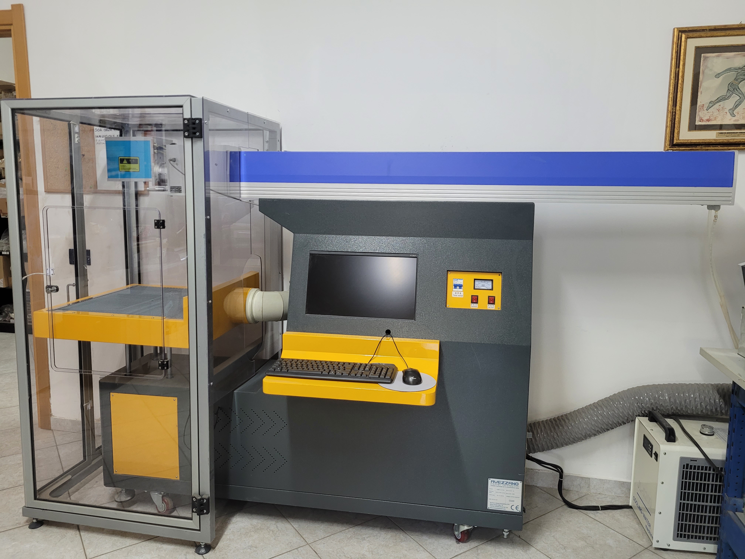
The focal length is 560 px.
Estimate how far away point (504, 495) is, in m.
2.047
